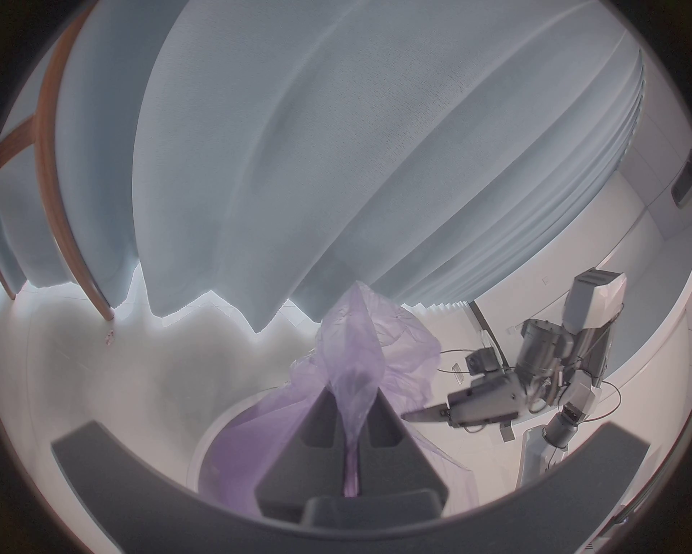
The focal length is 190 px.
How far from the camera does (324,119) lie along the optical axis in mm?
161

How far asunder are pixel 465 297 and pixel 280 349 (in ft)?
5.28

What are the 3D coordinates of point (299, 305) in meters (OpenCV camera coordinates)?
(-0.126, 0.075, 0.489)

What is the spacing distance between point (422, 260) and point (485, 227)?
7.33 inches

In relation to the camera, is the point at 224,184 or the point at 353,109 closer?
the point at 353,109

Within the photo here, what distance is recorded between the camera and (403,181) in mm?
276

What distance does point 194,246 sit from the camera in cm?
23.8

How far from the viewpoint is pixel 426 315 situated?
3.458 ft

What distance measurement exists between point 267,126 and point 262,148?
0.091 feet

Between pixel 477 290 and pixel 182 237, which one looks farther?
pixel 477 290

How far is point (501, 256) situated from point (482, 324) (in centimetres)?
131.4

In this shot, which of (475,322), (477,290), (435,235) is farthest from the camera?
(475,322)

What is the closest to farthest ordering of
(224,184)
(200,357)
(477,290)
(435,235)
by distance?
1. (224,184)
2. (200,357)
3. (435,235)
4. (477,290)

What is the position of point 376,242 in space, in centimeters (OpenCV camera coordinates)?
(5.6, -6.6, 34.6)

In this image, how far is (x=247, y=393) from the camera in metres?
0.33

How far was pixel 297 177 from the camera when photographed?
20.2cm

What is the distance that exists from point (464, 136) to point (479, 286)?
142.9 centimetres

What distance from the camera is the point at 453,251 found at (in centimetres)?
44.0

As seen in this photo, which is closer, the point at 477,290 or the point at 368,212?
the point at 368,212

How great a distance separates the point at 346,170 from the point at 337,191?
2.5cm

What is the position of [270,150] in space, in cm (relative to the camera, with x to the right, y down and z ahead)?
(-9.3, -15.7, 19.2)

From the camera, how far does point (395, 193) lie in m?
0.29

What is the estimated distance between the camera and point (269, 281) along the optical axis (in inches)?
12.11
